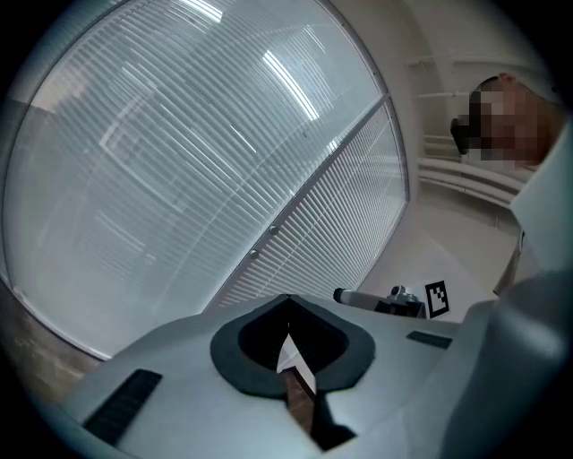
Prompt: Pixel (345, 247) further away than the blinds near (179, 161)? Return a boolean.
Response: true

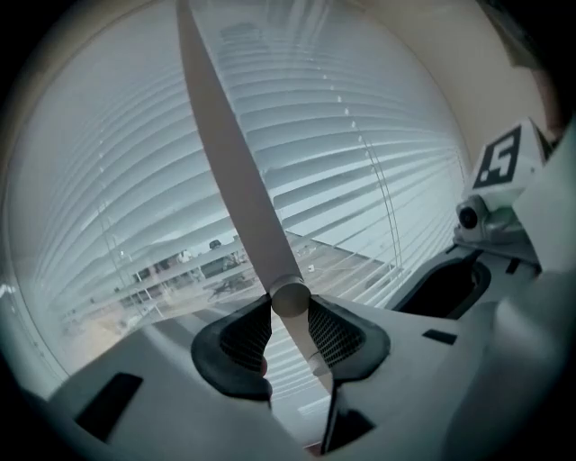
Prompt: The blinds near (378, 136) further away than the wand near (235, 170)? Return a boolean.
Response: true

